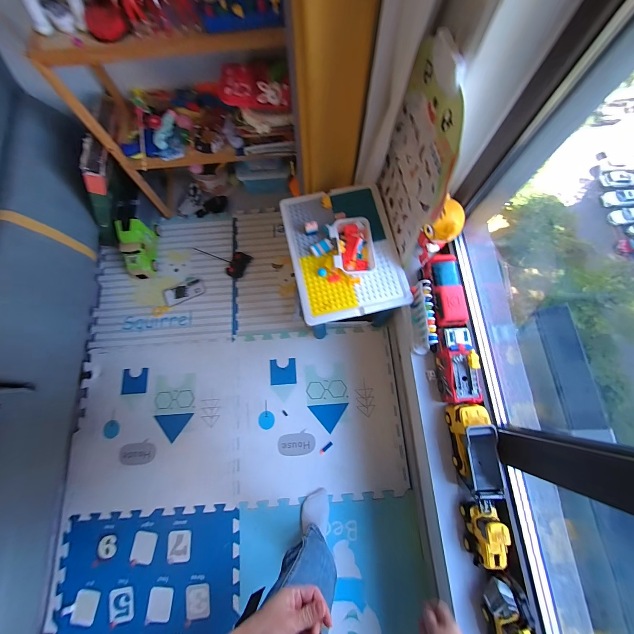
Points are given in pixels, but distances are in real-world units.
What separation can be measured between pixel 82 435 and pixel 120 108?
45.41 inches

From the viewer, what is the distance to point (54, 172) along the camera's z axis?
99.8 cm

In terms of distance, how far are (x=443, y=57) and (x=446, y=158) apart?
156mm

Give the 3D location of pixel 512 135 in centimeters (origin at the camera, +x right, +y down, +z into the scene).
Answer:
(36.9, -34.2, 53.8)

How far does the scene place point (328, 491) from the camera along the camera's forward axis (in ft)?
3.214

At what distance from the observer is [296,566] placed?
0.567 metres

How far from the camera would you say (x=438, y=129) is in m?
0.551

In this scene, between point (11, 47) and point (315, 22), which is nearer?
point (315, 22)

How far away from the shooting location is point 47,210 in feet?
3.238

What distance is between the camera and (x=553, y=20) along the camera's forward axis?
1.352 feet

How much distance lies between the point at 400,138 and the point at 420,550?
1.212 meters

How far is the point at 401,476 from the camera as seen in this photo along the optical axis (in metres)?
0.985

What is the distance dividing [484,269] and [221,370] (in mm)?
932

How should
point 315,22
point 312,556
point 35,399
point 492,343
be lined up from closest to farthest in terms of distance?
point 315,22 < point 312,556 < point 492,343 < point 35,399

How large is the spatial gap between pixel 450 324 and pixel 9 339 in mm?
1223

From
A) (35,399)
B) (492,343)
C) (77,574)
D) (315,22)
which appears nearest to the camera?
(315,22)

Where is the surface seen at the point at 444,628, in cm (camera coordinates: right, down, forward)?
(22.4, 54.3, 51.2)

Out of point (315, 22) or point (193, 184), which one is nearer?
point (315, 22)

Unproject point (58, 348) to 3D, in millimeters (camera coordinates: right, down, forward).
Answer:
(-849, 105, 940)

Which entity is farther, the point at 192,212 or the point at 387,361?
the point at 192,212

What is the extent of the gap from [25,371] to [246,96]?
40.37 inches

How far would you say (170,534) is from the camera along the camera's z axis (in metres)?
0.952

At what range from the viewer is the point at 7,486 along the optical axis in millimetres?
776
